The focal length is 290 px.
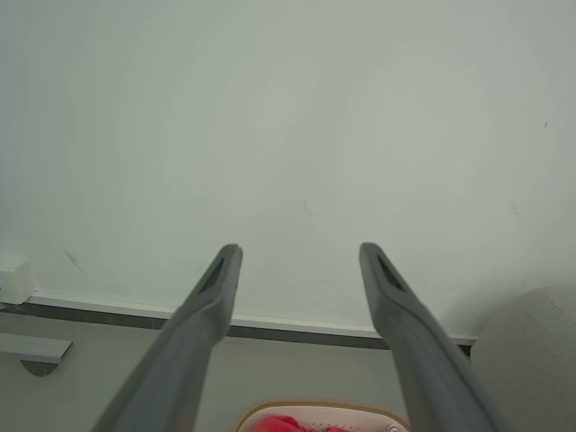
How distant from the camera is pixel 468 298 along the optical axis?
69.4 centimetres

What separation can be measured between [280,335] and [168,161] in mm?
490

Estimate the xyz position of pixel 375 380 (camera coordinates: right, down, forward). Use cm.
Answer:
(21.1, 39.5, 67.6)

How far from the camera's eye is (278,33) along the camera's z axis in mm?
460

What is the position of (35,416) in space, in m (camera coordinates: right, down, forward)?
(-0.455, 0.360, 0.491)

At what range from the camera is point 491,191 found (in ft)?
1.88

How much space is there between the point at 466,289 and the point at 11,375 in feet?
3.27

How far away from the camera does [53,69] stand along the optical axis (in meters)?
0.47

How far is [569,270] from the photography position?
0.66 m

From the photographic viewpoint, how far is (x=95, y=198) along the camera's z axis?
566mm

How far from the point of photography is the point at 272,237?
0.61m

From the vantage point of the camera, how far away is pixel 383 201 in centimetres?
58.0

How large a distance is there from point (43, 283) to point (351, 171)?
2.360 feet

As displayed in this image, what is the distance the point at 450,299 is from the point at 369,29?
2.007 feet

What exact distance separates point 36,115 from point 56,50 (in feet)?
0.39

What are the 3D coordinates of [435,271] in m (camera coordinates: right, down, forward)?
(0.340, 0.127, 0.656)

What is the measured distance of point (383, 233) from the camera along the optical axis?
2.001 ft

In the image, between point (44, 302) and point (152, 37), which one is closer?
point (152, 37)

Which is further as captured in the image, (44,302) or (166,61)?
(44,302)

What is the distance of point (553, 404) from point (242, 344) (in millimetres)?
610
